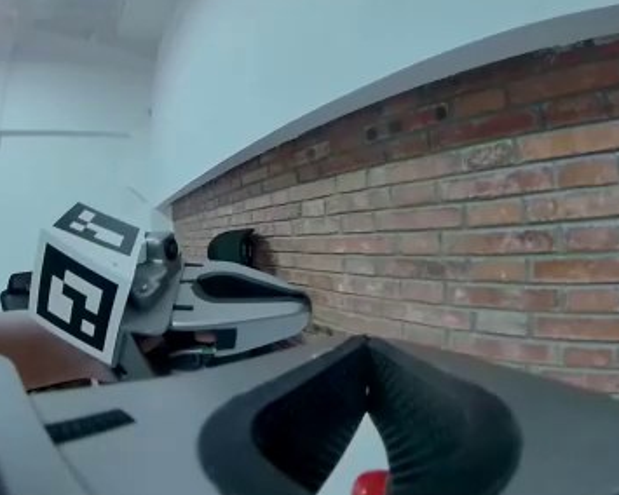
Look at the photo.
Compared with point [201, 16], is point [480, 124] closer to the camera?
yes
I'm checking: point [403, 283] further than 0.45 m from the camera?
yes
what depth is point [201, 129] at
(in metres) Roughly is fine.
1.12 m
Which is at a greater distance from the camera, point [415, 194] or point [454, 103]?
point [415, 194]
2 m: is point [197, 129] farther than that from the camera?
no
